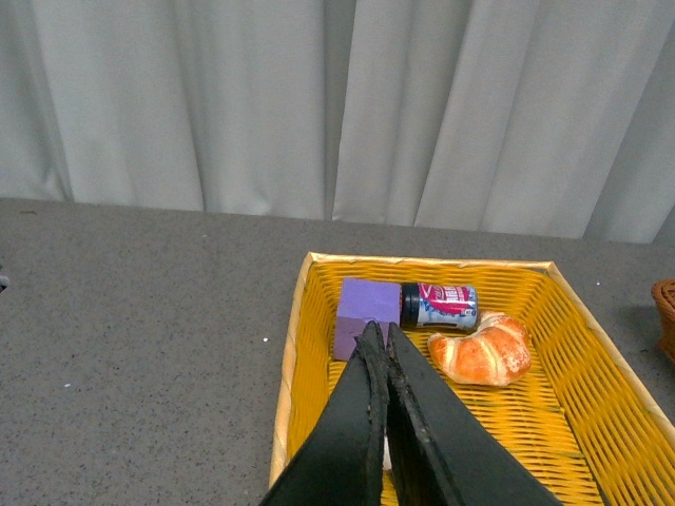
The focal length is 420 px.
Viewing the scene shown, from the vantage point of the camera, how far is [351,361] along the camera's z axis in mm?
83

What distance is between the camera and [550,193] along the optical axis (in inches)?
23.78

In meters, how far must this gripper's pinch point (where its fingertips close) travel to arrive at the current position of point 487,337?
0.316

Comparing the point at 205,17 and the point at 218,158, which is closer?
the point at 205,17

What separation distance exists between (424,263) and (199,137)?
1.187 feet

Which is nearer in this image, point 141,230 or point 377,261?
point 377,261

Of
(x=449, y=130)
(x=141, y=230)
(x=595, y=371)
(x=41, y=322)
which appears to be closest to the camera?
(x=595, y=371)

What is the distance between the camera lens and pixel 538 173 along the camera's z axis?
588 mm

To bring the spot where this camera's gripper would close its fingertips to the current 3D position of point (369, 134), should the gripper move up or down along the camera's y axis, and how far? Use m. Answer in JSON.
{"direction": "up", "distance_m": 0.180}

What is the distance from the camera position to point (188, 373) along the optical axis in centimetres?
39.9

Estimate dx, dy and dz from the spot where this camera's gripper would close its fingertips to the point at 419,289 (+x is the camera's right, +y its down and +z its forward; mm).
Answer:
(75, 12, 333)

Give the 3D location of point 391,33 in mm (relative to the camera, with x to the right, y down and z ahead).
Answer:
(62, -256, 473)

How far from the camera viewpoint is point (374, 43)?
0.474 m

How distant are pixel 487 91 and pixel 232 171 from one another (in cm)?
36.1

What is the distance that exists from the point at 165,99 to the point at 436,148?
1.172 feet

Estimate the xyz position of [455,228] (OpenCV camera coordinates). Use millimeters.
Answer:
(180, -48, 641)

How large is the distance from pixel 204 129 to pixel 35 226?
272mm

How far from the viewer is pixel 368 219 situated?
63.7 centimetres

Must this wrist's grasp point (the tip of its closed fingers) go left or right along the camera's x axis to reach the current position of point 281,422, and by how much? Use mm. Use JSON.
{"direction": "left", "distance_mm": 49}

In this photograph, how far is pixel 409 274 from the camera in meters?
0.468

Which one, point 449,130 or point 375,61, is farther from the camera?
point 449,130

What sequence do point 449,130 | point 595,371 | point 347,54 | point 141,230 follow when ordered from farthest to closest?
point 141,230
point 449,130
point 347,54
point 595,371

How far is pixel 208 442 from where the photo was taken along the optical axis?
0.345 meters

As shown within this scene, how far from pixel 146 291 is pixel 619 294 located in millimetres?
589

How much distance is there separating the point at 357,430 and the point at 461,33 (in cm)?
54.2

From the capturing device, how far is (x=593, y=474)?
1.109ft

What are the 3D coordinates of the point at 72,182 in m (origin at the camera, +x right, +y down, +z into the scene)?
(-0.396, -0.115, 0.625)
